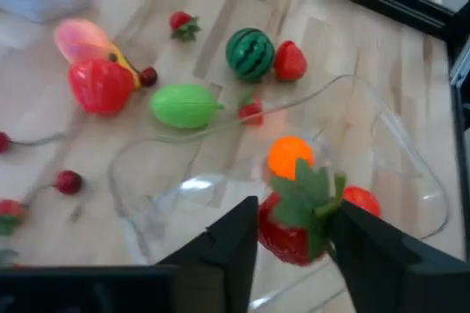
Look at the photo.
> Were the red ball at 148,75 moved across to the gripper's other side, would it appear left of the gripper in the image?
no
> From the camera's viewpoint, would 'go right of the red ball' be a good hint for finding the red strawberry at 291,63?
yes
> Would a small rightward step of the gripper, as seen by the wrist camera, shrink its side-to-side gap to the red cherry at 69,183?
no
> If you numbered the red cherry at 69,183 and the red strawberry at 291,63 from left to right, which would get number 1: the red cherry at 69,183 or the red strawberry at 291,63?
the red cherry
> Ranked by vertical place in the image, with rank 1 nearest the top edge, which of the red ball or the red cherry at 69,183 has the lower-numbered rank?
the red ball
